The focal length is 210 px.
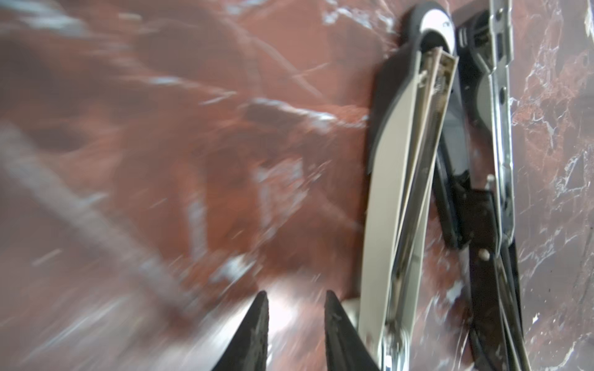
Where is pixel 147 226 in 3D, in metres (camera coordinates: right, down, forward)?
(-0.059, 0.016, 0.084)

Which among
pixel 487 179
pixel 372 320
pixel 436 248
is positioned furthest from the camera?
pixel 436 248

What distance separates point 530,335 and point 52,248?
1.295 feet

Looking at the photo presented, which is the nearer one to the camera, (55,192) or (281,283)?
(55,192)

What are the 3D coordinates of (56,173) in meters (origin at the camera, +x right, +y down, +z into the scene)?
(-0.083, -0.004, 0.072)

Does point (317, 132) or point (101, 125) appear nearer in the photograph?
point (101, 125)

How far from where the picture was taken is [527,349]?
22.5cm

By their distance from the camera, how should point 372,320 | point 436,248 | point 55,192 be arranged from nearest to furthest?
point 55,192, point 372,320, point 436,248

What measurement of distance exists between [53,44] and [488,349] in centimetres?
30.4

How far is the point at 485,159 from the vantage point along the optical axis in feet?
0.39

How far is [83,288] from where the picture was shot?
0.08 metres

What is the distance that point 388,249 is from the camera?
95 millimetres

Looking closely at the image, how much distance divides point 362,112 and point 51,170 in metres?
0.13

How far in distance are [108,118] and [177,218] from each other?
0.138 ft

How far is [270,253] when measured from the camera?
0.10 meters

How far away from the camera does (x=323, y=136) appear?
110 millimetres

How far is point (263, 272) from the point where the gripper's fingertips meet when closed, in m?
0.02

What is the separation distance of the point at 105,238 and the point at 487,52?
185 millimetres

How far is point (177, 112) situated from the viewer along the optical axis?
0.08 meters

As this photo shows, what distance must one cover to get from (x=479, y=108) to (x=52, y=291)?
20.3 centimetres

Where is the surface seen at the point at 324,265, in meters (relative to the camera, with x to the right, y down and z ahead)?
(0.016, 0.042, 0.117)

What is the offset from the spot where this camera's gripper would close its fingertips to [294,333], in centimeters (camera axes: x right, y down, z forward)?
(0.0, 2.5, 2.0)

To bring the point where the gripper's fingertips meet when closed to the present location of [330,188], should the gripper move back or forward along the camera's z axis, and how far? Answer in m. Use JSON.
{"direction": "forward", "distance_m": 0.020}

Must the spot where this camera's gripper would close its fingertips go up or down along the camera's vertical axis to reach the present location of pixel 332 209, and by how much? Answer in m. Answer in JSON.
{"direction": "up", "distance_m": 0.038}

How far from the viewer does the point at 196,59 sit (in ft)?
0.28

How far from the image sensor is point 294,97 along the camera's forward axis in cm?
10.2

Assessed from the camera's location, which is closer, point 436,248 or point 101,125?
point 101,125
